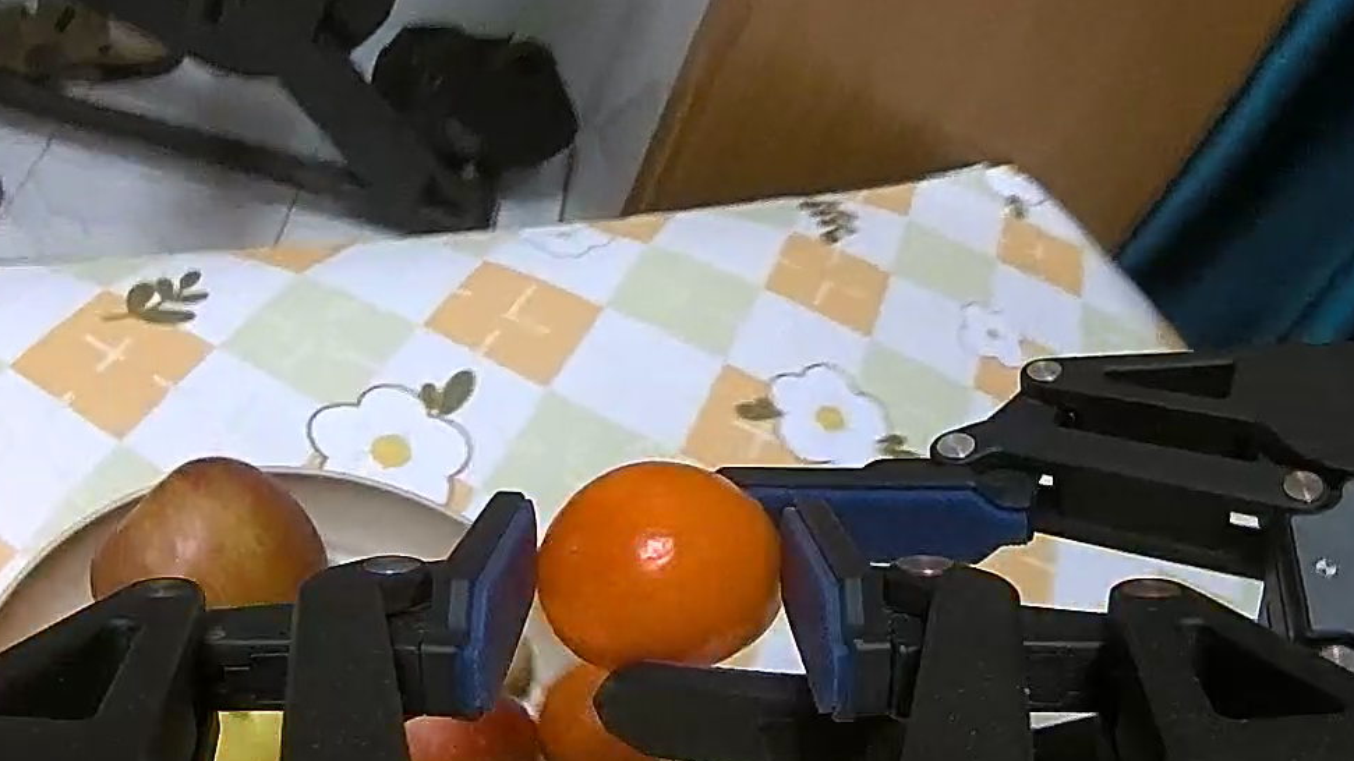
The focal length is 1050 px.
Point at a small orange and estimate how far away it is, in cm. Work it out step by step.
Pixel: (656, 565)
Opposite edges: (653, 461), (662, 660)
Apparent size = sqrt((662 - 653)^2 + (660 - 461)^2) = 199 px
Real size: about 3.1 cm
Distance from the camera = focal length * real size / apparent size = 1050 * 3.1 / 199 = 16.4 cm
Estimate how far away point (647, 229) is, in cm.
48.0
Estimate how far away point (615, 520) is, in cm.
15.4
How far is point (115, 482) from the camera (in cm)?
29.9
